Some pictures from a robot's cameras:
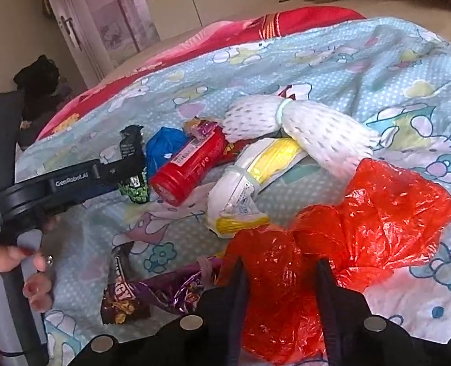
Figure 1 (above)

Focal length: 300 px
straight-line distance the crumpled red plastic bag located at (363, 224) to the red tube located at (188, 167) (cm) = 17
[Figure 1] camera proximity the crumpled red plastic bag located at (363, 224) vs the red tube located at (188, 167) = crumpled red plastic bag
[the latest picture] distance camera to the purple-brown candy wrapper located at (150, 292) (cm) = 16
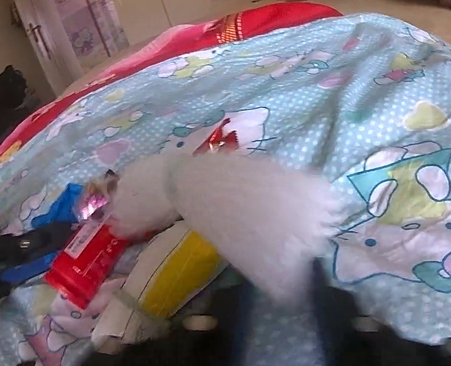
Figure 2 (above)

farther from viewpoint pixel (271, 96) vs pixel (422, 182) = pixel (271, 96)
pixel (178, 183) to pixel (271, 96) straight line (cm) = 16
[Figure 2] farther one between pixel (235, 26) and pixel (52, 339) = pixel (235, 26)
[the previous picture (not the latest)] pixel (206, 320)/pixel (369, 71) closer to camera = pixel (206, 320)
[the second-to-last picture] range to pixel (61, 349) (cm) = 16
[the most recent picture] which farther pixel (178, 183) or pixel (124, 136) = pixel (124, 136)
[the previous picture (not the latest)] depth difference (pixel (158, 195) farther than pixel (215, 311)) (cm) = 19
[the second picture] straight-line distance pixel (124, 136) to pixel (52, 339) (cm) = 20
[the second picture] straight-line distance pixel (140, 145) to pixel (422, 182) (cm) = 24
